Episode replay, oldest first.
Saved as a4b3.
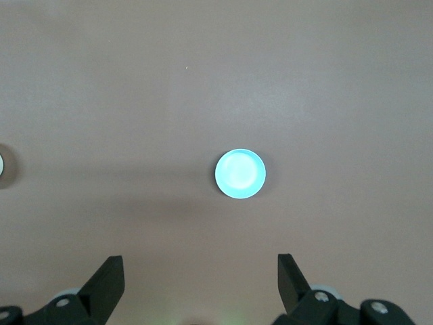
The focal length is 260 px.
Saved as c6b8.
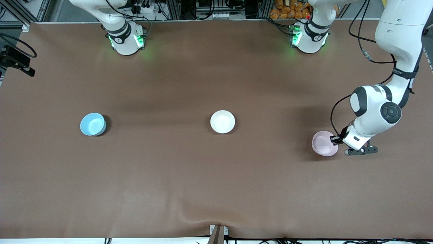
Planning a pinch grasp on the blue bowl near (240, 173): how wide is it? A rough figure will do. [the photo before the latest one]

12cm.

